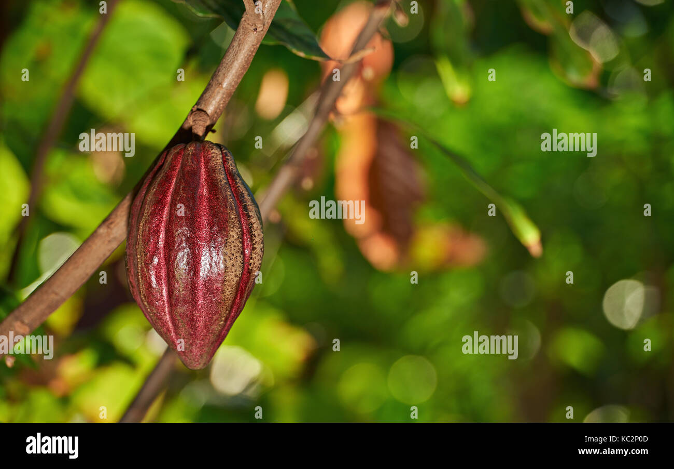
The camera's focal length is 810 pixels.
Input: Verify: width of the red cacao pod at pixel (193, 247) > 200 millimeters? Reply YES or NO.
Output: NO
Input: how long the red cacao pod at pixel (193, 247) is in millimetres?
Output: 165 millimeters
